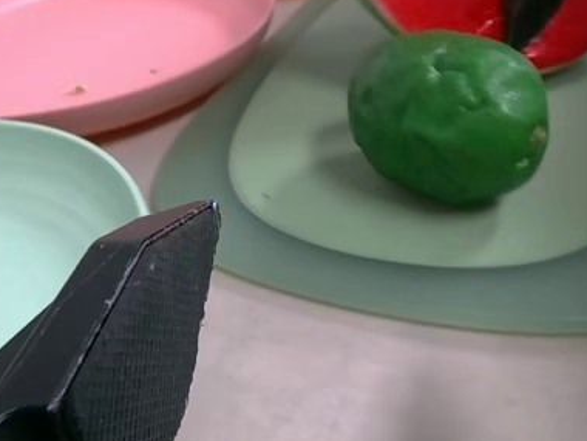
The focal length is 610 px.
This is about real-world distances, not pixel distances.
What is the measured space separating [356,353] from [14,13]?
0.996ft

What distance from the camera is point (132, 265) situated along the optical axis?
0.247 feet

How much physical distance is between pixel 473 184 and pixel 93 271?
128 millimetres

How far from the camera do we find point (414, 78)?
0.172 m

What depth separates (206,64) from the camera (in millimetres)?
260

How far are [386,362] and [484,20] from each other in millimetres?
150

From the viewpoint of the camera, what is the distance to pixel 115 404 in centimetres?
7.0

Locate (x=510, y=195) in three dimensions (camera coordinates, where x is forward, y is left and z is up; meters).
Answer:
(0.198, -0.073, 0.008)

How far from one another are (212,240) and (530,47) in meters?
0.186

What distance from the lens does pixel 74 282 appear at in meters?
0.075

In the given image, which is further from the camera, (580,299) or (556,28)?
(556,28)

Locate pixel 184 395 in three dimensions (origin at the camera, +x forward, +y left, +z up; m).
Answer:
(0.089, 0.015, -0.024)

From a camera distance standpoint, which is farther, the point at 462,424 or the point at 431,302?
the point at 431,302

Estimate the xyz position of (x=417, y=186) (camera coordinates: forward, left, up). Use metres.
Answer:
(0.189, -0.039, 0.011)

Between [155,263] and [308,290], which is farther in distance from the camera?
[308,290]

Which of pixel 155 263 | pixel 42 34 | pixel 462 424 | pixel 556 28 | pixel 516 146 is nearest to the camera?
pixel 155 263

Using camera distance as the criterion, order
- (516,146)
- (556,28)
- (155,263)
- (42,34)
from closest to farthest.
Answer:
(155,263) → (516,146) → (556,28) → (42,34)

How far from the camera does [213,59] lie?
0.262 metres

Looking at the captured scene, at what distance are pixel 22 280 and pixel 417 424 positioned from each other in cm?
12.4

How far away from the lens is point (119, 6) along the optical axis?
1.188ft

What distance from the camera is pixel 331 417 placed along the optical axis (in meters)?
0.153

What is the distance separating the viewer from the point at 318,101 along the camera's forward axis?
0.855ft

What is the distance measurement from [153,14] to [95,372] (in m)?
0.319
